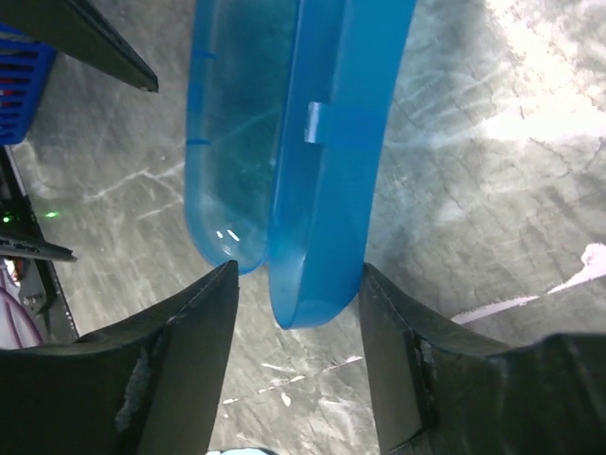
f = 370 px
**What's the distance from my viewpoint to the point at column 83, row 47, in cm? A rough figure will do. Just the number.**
16

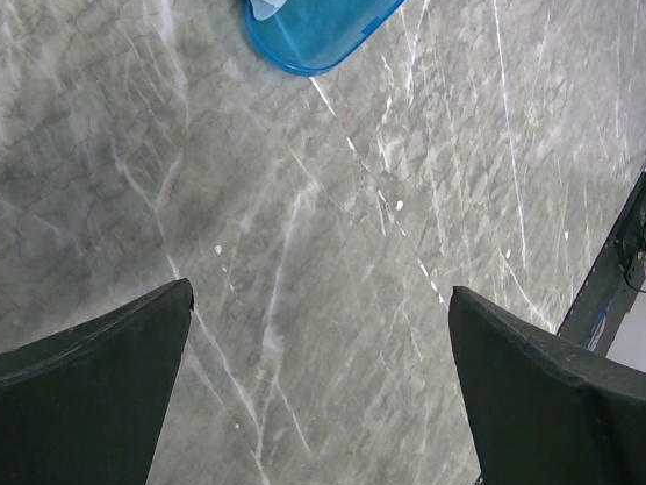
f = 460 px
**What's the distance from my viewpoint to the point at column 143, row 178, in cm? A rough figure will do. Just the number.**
20

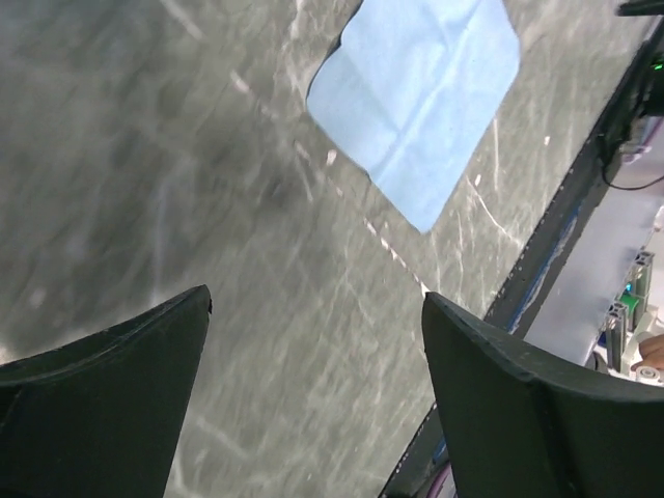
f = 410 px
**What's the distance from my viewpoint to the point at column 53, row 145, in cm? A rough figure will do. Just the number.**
12

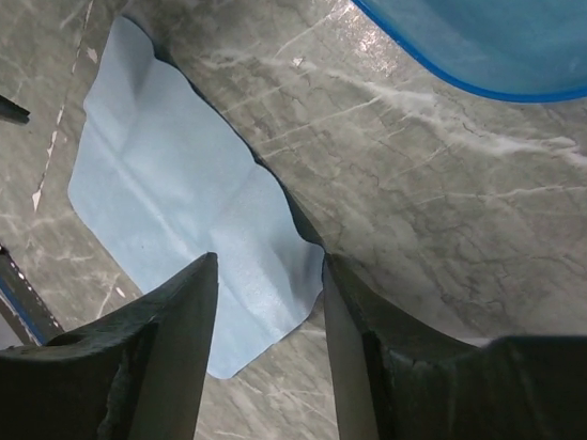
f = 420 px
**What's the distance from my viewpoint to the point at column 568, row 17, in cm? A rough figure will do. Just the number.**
9

